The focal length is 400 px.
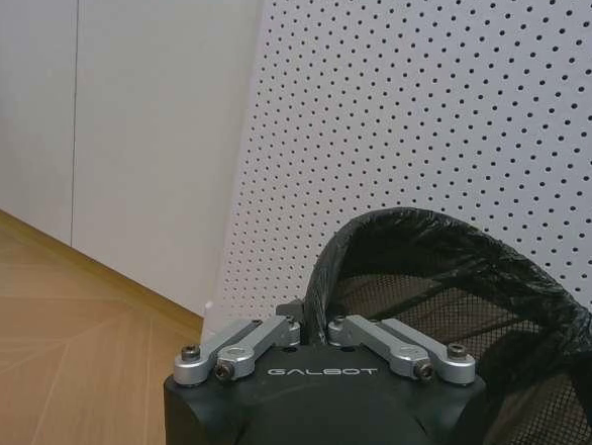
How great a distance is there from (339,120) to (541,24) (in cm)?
22.7

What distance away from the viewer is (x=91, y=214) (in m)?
0.83

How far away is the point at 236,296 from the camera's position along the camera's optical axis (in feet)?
2.10

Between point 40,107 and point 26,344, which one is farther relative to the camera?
point 40,107

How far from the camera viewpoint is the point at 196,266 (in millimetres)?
723

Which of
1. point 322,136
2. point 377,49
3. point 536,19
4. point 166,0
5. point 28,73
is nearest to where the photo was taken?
point 536,19

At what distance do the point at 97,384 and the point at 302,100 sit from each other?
548 millimetres

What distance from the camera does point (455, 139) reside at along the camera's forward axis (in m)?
0.45

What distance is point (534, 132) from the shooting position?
41.1 centimetres

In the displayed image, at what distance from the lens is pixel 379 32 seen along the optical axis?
46.0 centimetres

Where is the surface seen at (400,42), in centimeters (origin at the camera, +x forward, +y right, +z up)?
(45.2, 11.9, 20.4)

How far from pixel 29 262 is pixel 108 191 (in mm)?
325

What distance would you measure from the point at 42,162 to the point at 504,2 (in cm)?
90.9

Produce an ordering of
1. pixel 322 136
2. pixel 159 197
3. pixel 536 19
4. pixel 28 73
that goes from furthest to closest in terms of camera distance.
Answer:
pixel 28 73 → pixel 159 197 → pixel 322 136 → pixel 536 19

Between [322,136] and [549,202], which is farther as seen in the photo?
[322,136]

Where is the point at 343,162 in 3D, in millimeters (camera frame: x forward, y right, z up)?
(511, 61, 77)

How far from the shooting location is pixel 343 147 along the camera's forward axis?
507 mm

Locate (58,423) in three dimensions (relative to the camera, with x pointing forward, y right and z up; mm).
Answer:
(559, -338, -285)

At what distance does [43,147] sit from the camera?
2.820ft

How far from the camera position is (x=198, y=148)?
2.187ft

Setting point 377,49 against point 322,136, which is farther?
point 322,136

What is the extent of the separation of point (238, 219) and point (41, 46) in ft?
1.94

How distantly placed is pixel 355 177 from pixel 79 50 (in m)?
0.61
